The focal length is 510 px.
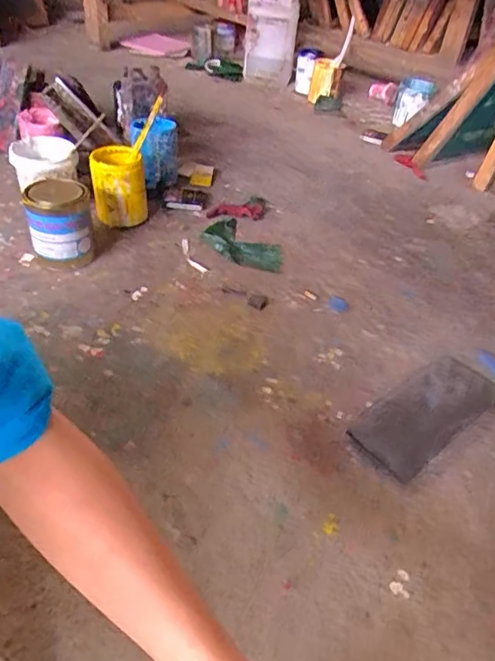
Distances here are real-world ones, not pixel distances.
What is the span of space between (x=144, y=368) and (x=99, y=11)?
190.9cm

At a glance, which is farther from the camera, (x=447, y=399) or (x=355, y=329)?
(x=355, y=329)

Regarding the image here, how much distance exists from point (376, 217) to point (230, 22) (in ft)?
4.60

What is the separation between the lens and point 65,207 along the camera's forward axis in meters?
0.87

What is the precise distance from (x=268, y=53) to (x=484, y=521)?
174.2 centimetres

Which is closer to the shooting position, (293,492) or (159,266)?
(293,492)

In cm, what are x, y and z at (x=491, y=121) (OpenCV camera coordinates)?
(73.2, -62.6, 152.5)

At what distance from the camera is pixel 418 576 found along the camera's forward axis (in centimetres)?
53.9

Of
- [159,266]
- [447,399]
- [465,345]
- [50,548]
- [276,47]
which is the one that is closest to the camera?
[50,548]

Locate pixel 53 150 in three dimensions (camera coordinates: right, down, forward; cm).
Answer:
(-39.5, -36.6, 103.3)

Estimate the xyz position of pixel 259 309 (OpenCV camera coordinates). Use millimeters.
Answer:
(21, -37, 875)

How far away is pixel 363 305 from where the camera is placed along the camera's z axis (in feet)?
2.99

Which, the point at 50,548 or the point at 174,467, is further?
the point at 174,467

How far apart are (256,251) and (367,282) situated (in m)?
0.23

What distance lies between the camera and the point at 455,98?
4.360ft

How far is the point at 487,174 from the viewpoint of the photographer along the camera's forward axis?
1.36 metres

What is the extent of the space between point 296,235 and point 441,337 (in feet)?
1.24

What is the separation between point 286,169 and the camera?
135.8cm

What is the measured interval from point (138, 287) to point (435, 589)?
63.7 cm

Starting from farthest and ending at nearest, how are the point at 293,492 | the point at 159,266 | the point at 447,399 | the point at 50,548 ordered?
the point at 159,266 → the point at 447,399 → the point at 293,492 → the point at 50,548

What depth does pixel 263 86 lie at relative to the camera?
192.0 cm

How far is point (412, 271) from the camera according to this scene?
104.3 cm

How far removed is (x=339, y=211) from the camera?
1.22m
